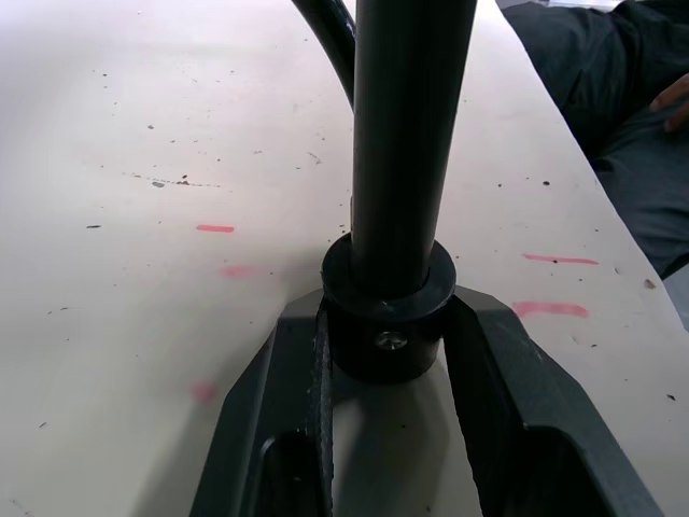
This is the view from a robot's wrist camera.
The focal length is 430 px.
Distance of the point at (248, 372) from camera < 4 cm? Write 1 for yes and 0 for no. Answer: 0
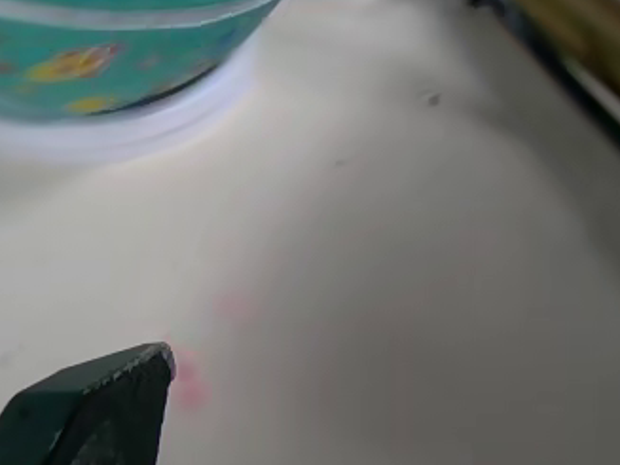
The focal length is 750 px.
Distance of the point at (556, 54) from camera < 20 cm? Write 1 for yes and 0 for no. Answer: 0
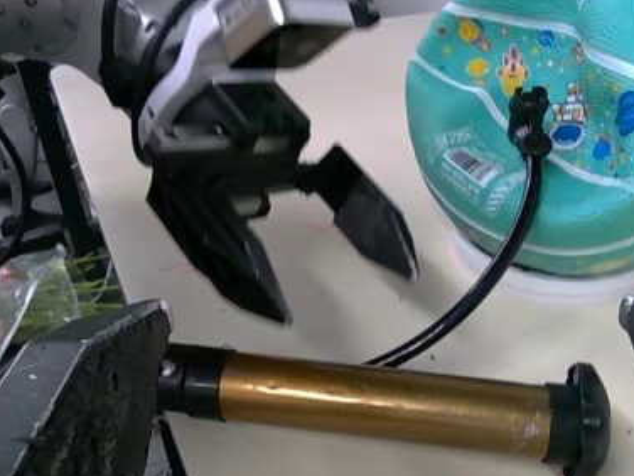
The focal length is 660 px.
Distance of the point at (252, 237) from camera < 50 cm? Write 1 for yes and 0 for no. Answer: 1
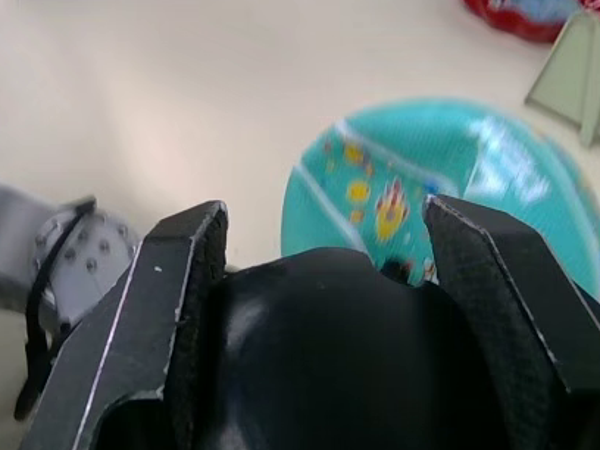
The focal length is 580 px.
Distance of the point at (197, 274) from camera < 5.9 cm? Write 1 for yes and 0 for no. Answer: 0
